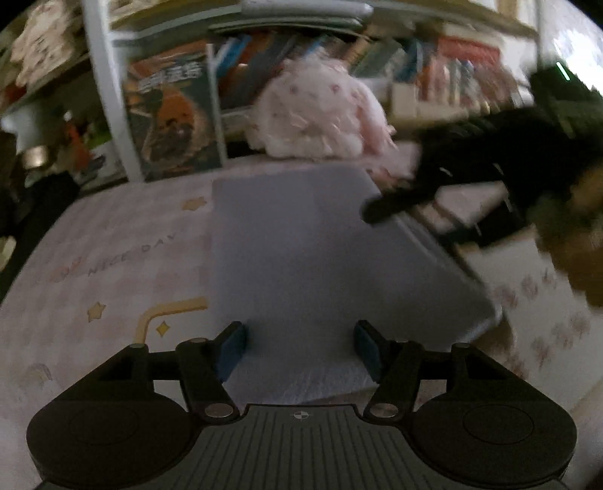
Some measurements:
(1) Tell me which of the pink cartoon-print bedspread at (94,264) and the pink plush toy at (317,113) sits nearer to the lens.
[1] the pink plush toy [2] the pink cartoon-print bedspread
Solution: 2
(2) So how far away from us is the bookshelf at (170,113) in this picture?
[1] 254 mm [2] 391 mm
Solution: 2
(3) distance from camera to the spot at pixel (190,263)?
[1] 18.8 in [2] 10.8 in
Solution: 2
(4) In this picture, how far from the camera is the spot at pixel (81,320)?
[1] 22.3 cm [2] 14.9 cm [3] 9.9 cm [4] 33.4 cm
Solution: 1
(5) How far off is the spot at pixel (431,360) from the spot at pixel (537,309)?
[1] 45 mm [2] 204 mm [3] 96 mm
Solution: 2
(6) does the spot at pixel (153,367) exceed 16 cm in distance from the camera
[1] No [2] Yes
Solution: 1
